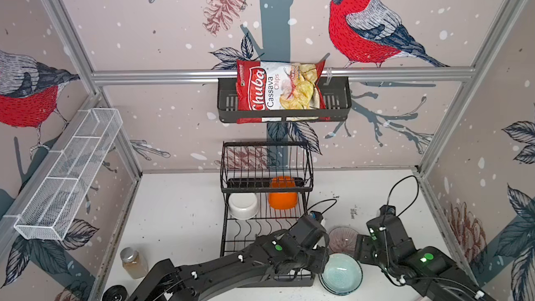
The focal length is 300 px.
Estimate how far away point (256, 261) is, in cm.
56.5
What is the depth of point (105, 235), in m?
1.087
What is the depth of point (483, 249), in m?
0.944
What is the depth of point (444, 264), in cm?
54.1
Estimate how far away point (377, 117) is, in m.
1.101
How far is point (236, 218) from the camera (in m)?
1.051
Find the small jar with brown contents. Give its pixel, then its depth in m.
(134, 263), 0.878 m
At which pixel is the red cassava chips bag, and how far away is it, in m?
(267, 92), 0.884 m
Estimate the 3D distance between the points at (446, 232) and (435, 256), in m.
0.636
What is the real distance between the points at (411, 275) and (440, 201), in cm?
76.9
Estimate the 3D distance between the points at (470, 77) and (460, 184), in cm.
36.8
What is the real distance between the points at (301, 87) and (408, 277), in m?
0.586
